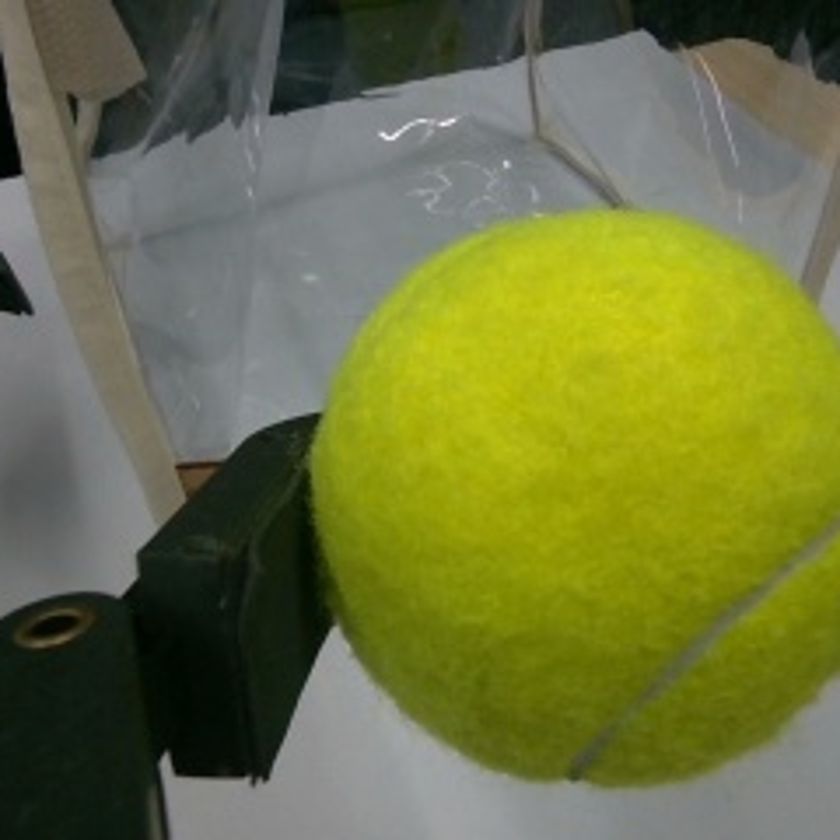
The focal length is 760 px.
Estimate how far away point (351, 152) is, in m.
0.412
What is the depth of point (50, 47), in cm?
15.5
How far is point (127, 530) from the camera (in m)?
0.266
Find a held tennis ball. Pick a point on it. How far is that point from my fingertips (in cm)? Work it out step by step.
Where the fingertips would meet: pixel (580, 463), depth ≈ 11.2 cm
Held tennis ball: pixel (603, 502), depth ≈ 6.7 cm
Forward = object depth − fingertip depth = 6.7 − 11.2 = -4.5 cm
Right of the fingertips ≈ -0.2 cm
Down from the fingertips ≈ 0.1 cm
Distance = √(forward² + right² + down²) = √((-4.5)² + (-0.2)² + 0.1²) = 4.5 cm
